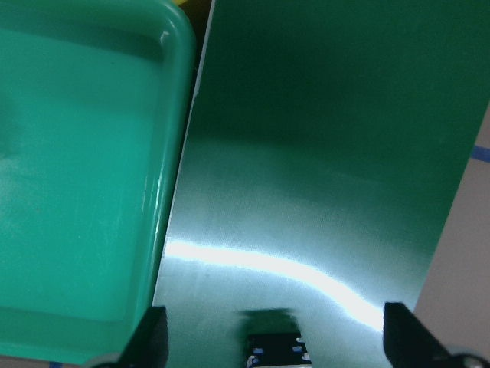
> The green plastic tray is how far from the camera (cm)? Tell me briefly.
Looking through the camera, the green plastic tray is about 22.8 centimetres away.
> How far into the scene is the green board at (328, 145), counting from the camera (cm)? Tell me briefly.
The green board at (328, 145) appears at a camera distance of 18.6 centimetres.
